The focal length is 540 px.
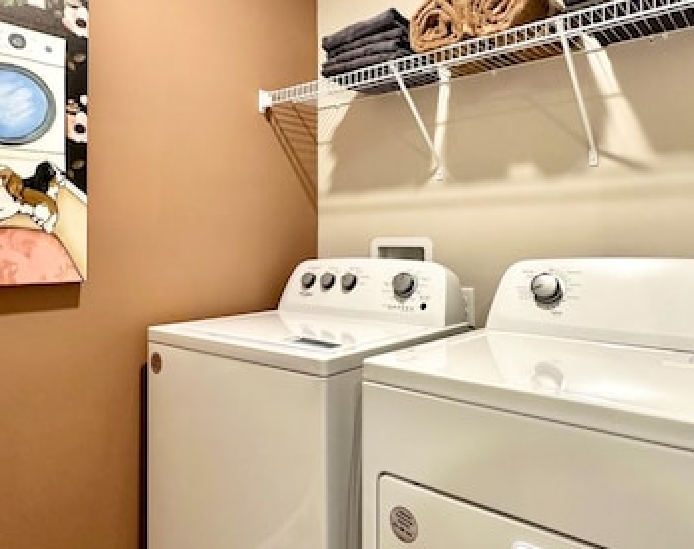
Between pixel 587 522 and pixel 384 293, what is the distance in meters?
0.90

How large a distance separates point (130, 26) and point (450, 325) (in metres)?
1.28

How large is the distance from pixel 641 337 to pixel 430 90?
1084mm

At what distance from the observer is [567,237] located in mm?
1611

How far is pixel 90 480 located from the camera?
1532 millimetres

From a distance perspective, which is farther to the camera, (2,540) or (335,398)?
(2,540)

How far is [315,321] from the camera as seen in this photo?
1693mm

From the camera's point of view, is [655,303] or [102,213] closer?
[655,303]

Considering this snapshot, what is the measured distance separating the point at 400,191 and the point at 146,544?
1.40 m

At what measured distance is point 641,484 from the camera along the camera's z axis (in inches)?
30.6

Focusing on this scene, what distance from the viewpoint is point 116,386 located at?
157cm

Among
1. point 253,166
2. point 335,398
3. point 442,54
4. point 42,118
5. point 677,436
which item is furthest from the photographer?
point 253,166

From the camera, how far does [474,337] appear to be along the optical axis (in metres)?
1.38

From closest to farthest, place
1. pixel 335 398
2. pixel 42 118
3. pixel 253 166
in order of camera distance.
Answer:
1. pixel 335 398
2. pixel 42 118
3. pixel 253 166

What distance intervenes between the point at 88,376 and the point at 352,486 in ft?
2.66

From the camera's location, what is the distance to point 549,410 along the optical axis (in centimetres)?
85

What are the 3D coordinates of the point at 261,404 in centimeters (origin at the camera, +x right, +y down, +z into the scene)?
(-20, 29, 125)

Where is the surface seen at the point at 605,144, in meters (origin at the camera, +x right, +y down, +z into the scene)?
(0.73, -0.37, 1.54)

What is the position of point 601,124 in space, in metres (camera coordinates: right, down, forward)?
(0.72, -0.43, 1.54)

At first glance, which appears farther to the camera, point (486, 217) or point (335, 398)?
point (486, 217)

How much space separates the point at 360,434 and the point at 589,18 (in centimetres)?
115

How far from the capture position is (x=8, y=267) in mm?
1307

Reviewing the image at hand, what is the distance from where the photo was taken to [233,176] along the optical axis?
190 centimetres
